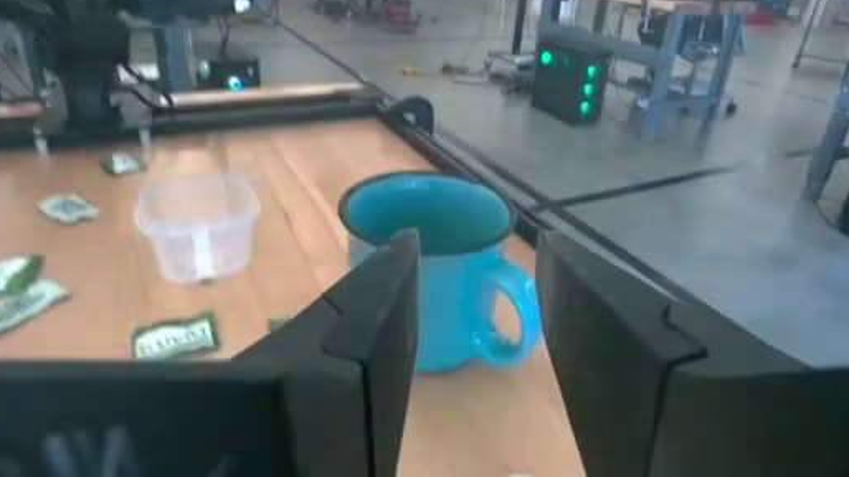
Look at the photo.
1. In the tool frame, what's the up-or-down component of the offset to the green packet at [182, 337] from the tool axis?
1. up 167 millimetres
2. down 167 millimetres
2
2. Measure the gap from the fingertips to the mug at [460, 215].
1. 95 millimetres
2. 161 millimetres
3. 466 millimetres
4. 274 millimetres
4
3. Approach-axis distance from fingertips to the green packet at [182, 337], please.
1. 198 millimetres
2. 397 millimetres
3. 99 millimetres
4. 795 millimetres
1
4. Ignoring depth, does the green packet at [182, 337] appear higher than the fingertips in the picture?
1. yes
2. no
2
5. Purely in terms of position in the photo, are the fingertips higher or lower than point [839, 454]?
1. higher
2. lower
1
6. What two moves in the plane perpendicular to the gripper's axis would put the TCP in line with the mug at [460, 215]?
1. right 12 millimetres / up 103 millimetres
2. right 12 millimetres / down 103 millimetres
2
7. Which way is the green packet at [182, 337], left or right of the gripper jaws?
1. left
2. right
1
